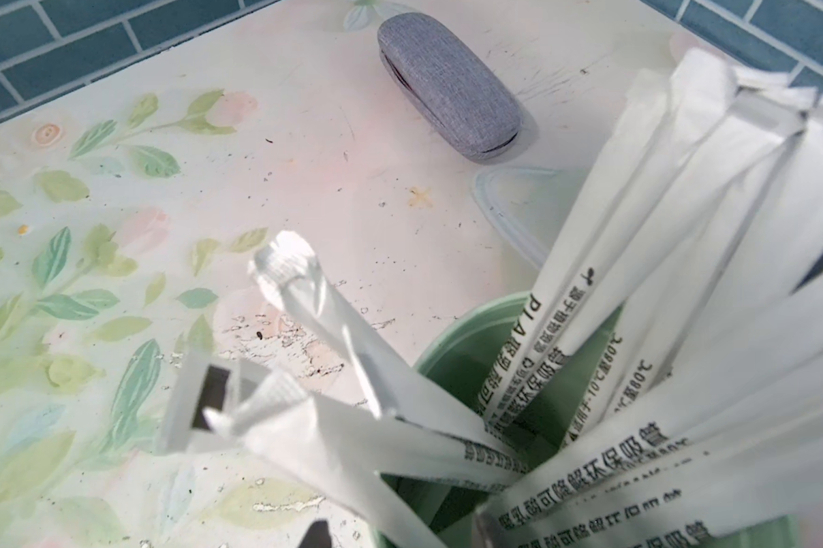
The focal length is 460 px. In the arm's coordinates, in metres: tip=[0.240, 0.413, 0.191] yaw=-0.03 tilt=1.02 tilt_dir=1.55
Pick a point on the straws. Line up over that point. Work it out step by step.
Straws: pixel (650, 244)
Where the gripper would land: (394, 543)
Offset right in the image ≈ 0.066 m
Offset up in the image ≈ 0.062 m
Image right, in the arm's axes = (cos(yaw), sin(yaw)) = (cos(-0.03), sin(-0.03)) = (1.000, -0.030)
Image up, in the arm's axes = (-sin(yaw), cos(yaw)) = (0.030, 1.000)
Move = offset right × image right + offset up × image up = 0.066 × (1.000, -0.030) + 0.062 × (0.030, 1.000) = (0.068, 0.060) m
Target = tip + move = (0.240, 0.413) + (0.068, 0.060) = (0.308, 0.473) m
Distance to move = √(0.068² + 0.060²) = 0.091 m
Lined up already (within 0.02 m)? 0.091 ≥ 0.02, so no
